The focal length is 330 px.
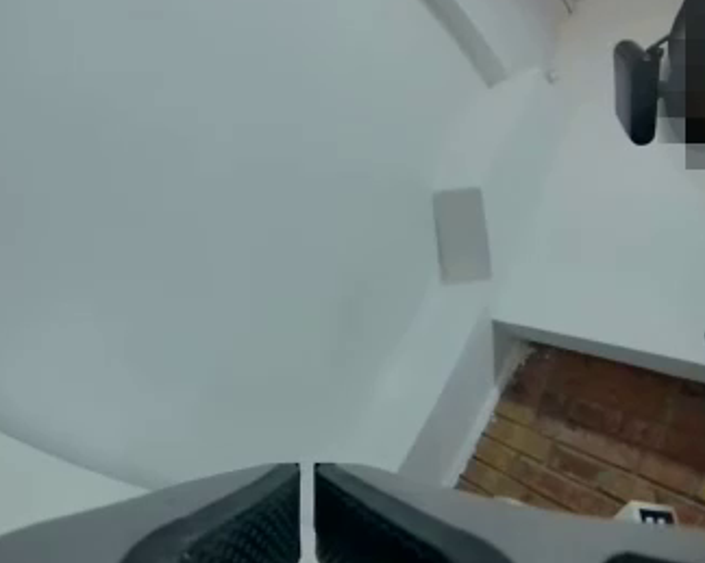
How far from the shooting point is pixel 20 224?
375mm

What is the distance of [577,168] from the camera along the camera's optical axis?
2.644 feet

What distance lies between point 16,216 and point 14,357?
0.806 ft

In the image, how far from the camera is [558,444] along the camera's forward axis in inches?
25.16

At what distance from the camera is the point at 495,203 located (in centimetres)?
74.5

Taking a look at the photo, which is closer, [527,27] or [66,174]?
[66,174]

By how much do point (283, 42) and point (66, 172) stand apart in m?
0.500

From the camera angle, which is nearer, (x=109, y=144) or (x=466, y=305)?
(x=109, y=144)

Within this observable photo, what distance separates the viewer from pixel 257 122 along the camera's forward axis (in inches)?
23.20

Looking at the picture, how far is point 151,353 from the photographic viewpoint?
1.681 feet

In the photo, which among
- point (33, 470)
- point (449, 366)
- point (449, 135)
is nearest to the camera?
point (33, 470)

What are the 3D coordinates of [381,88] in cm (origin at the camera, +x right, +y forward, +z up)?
(8.0, 73.8, 46.6)

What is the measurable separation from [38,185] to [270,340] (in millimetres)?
516

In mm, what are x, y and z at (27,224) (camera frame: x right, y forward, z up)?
(-527, 382, 104)

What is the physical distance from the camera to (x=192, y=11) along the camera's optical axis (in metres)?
0.493

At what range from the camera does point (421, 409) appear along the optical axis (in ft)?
2.296

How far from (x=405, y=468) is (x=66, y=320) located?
2.423 feet

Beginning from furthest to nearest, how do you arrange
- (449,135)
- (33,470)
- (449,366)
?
(449,135) → (449,366) → (33,470)

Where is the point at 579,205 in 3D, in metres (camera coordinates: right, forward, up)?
(0.571, 0.752, 0.193)

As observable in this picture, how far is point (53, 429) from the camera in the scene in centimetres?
41.3

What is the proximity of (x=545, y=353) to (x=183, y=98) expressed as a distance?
982mm

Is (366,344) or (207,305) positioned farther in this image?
(366,344)

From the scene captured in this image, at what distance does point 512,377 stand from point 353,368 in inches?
16.64
